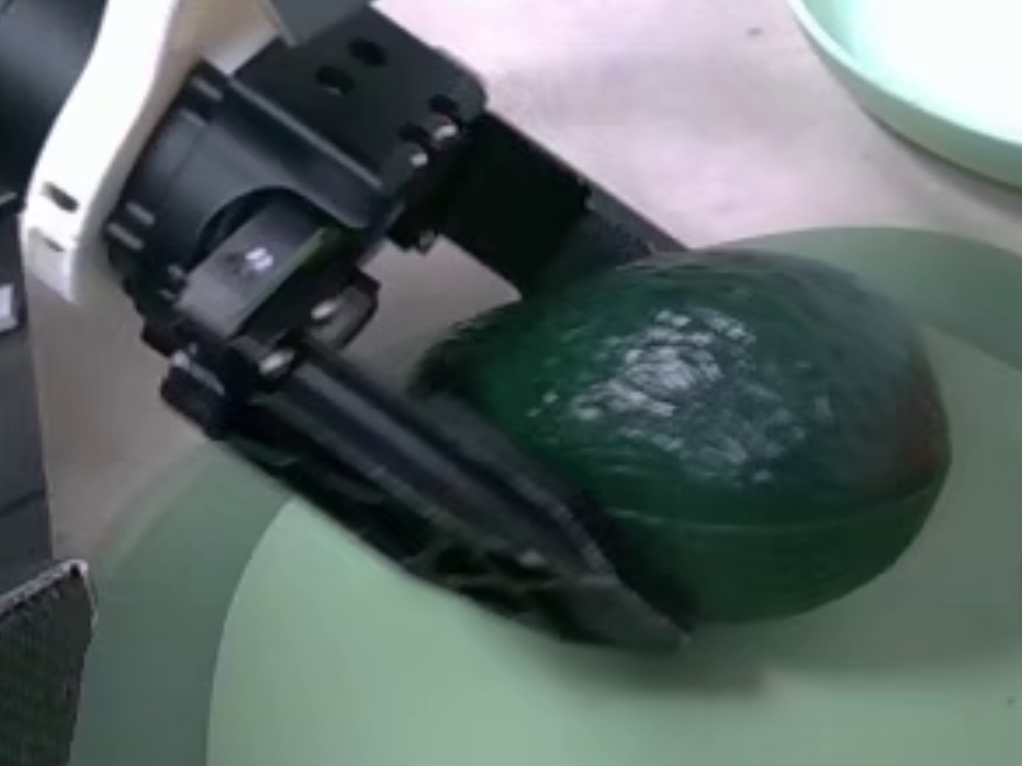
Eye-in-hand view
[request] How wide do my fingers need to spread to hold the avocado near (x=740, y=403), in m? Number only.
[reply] 0.06
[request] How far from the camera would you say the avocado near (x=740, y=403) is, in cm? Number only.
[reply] 19
